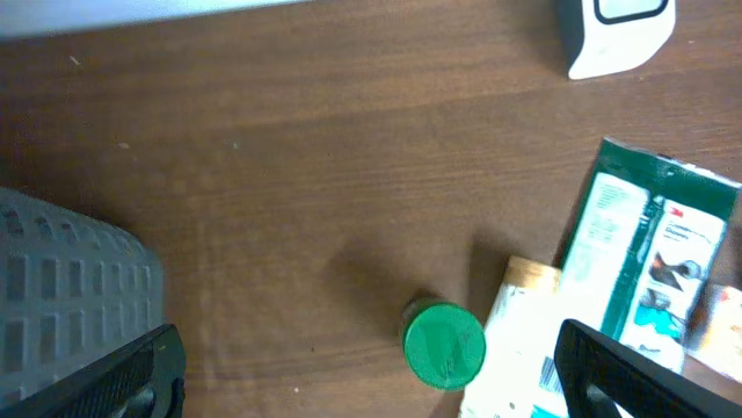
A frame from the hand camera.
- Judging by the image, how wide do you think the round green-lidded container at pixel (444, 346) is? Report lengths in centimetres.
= 6.7
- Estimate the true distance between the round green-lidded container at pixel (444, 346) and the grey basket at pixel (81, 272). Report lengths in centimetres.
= 27.0
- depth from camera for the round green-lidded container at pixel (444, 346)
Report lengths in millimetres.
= 300
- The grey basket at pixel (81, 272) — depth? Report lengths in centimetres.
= 25.7
